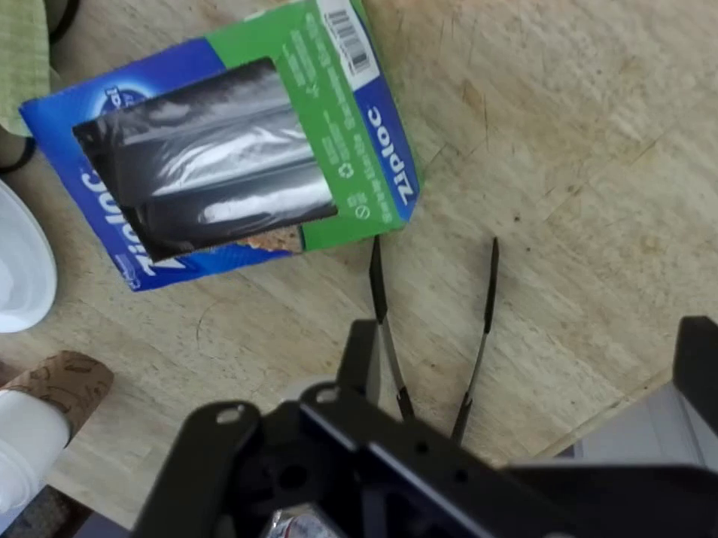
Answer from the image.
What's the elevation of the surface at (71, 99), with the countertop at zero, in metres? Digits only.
0.079

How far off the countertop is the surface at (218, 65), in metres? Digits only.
0.081

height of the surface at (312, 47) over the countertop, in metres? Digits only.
0.078

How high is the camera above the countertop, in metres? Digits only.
0.354

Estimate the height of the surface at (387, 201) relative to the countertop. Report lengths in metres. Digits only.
0.076

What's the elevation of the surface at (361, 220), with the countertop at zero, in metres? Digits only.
0.078

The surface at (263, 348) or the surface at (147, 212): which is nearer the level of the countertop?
surface at (263, 348)

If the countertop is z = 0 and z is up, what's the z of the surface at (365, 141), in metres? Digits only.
0.076

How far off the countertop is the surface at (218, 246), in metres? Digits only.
0.080

